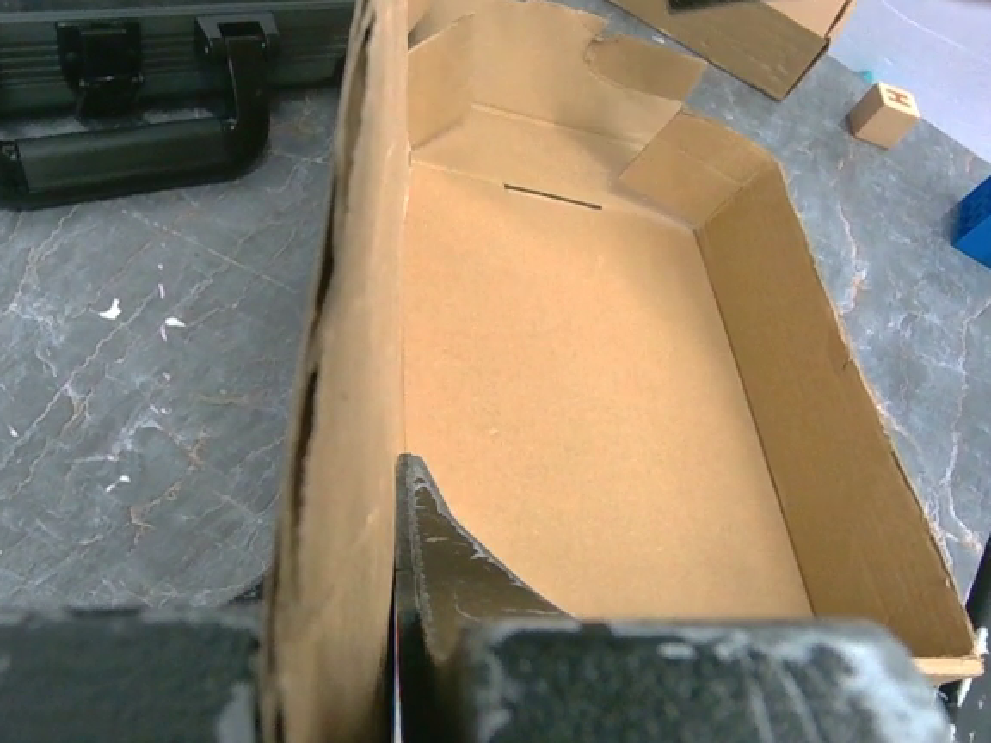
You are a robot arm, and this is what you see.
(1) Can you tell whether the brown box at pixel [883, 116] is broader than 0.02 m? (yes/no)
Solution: Yes.
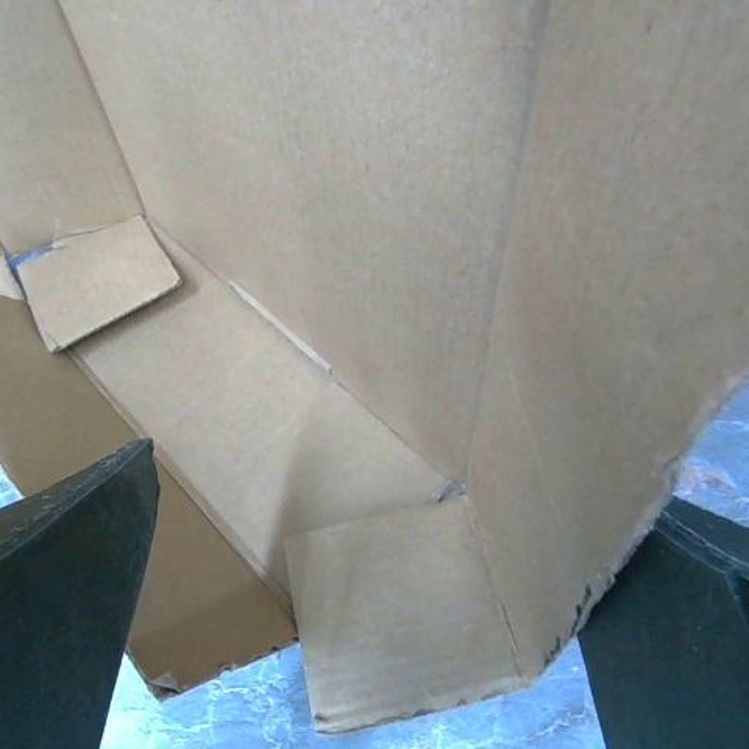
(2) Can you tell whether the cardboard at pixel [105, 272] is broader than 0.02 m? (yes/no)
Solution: Yes.
